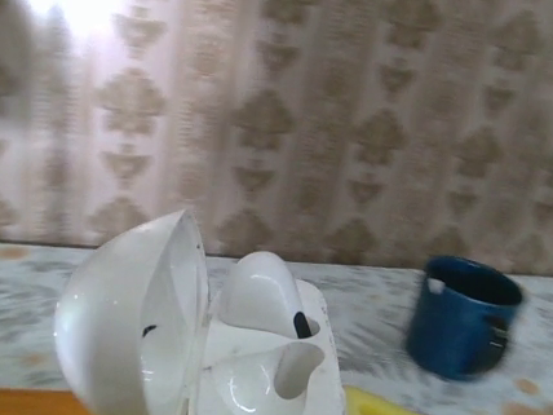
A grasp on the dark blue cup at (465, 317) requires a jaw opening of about 8 centimetres.
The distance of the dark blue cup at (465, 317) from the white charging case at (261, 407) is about 39 centimetres.
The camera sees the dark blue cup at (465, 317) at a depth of 41 centimetres.
